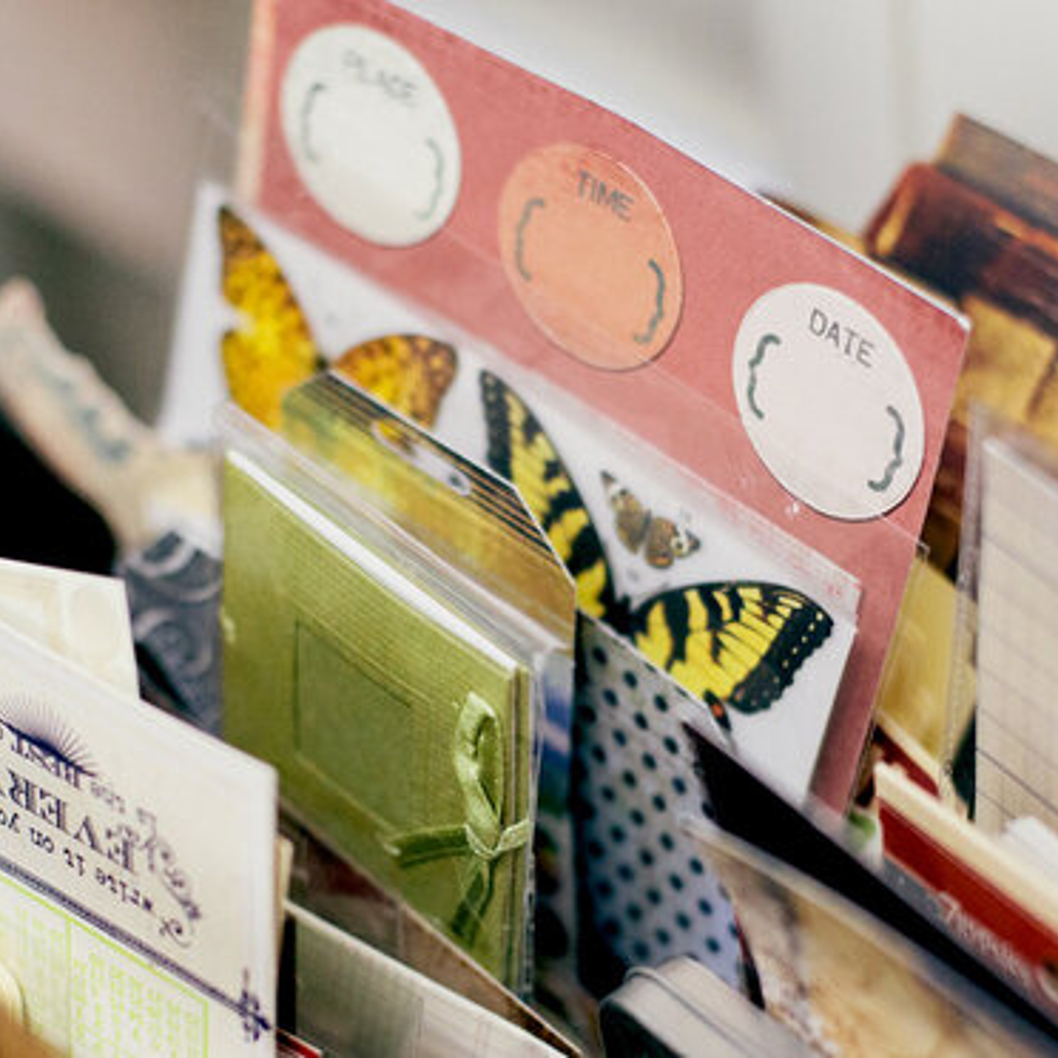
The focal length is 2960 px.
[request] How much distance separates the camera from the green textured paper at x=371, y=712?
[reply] Around 514 millimeters
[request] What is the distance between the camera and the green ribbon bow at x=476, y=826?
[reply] Around 493 millimeters
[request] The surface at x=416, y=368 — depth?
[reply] Around 535 millimeters
